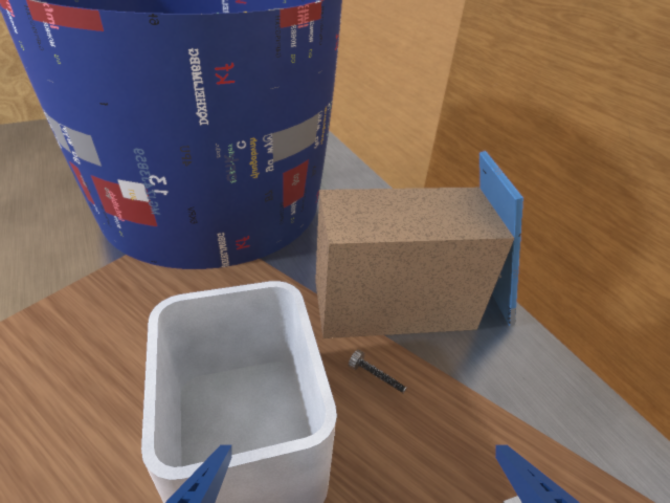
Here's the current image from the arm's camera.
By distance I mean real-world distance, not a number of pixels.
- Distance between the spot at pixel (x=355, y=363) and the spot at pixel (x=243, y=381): 6.7 centimeters
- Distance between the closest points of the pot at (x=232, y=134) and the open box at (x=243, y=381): 8.6 centimeters
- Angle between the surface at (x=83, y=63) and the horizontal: 88 degrees
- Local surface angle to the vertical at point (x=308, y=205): 6 degrees
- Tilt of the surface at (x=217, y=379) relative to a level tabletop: 0 degrees
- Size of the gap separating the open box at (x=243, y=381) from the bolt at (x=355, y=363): 2.9 centimeters
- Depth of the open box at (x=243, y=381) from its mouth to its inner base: 6.4 centimeters
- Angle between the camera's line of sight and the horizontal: 40 degrees
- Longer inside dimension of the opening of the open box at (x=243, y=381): 8.3 centimeters
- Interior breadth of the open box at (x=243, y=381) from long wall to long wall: 6.5 centimeters
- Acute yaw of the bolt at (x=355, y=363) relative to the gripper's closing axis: 36 degrees
